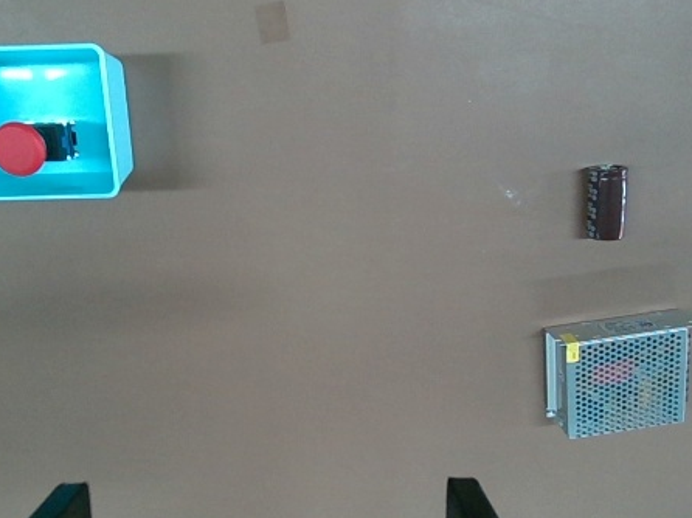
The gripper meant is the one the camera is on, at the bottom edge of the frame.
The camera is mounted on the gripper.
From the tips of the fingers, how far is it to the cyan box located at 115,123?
35.0 centimeters
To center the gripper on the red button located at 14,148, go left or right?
Left
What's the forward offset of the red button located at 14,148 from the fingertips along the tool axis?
26.4 centimeters
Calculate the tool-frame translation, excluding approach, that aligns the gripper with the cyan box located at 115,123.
Left: 13.3 centimeters, up: 14.3 centimeters
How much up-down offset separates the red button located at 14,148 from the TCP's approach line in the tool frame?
Up: 12.3 centimeters
